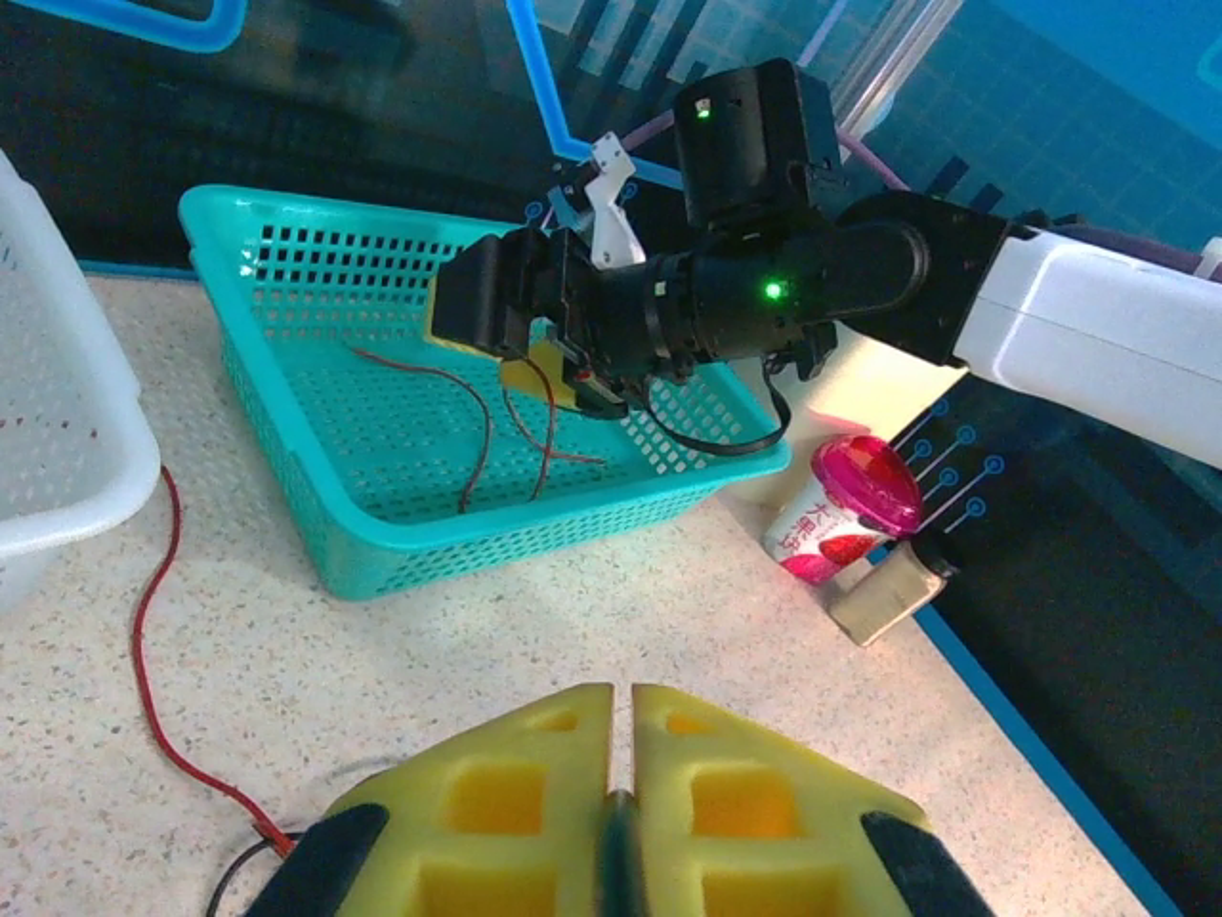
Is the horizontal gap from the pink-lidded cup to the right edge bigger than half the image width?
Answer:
no
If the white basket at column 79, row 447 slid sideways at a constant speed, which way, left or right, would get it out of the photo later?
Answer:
right
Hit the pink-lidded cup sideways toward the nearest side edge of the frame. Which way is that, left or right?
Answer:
right
